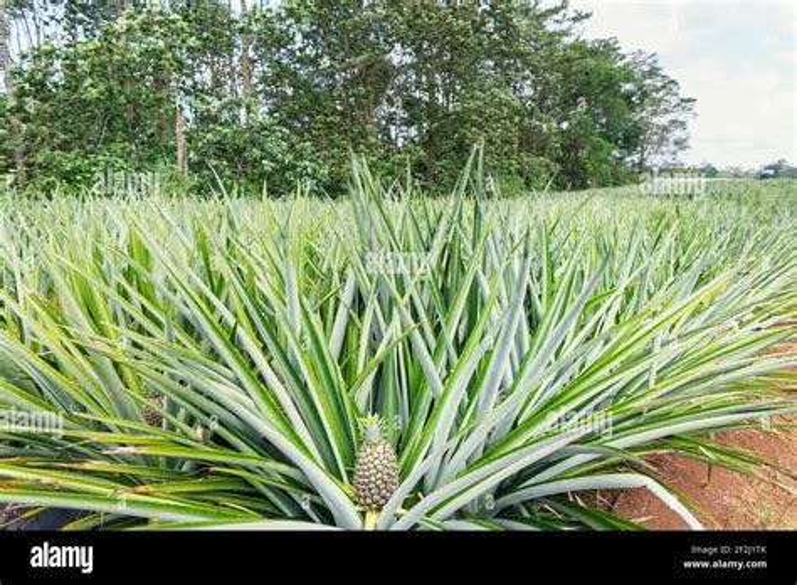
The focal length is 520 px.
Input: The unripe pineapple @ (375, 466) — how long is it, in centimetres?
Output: ~20 cm
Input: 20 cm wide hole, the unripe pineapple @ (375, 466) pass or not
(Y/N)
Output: Y
